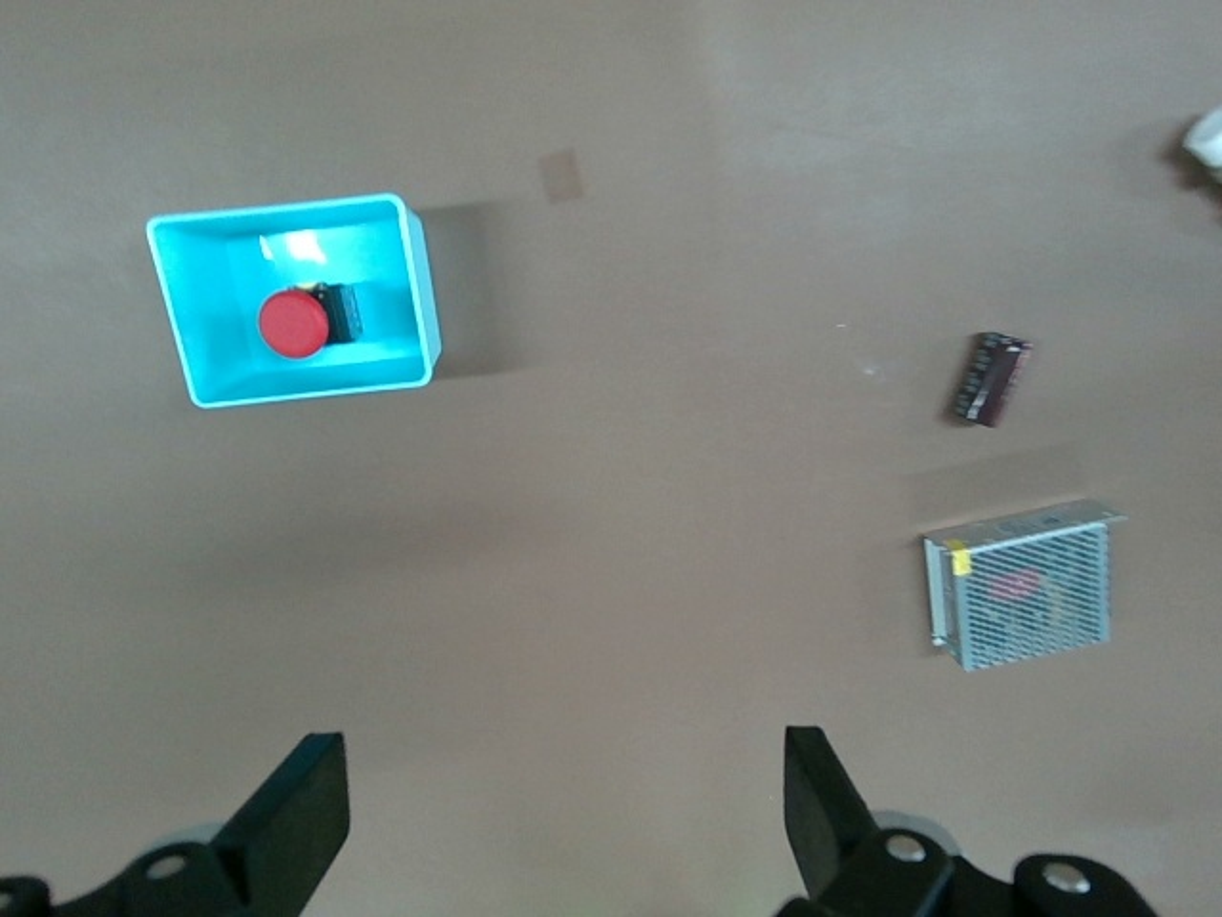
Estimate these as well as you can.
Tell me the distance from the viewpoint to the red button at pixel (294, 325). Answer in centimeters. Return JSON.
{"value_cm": 41.7}
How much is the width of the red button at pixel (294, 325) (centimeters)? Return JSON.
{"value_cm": 3.7}
